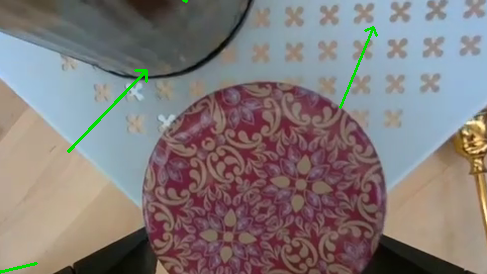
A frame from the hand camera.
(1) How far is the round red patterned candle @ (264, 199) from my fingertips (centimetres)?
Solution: 3.0
